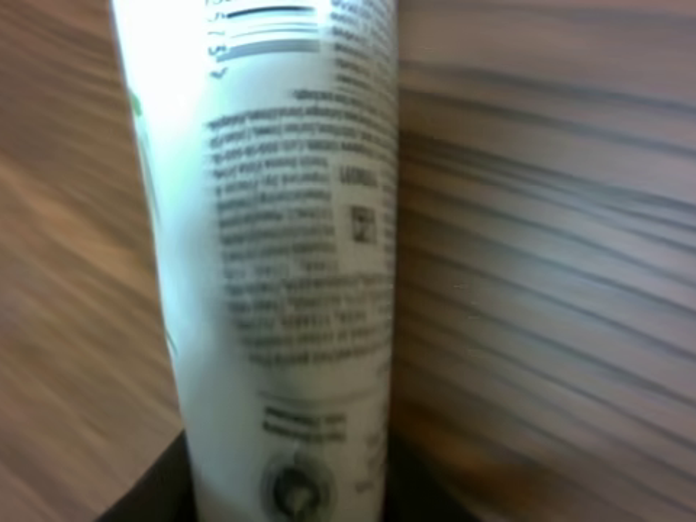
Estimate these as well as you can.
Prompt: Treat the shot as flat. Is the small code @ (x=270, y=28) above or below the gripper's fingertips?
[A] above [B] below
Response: A

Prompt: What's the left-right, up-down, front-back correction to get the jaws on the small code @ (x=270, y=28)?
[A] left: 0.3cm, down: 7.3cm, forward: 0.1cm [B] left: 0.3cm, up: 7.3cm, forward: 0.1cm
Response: B

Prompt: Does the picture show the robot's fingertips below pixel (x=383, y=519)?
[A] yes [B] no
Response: B

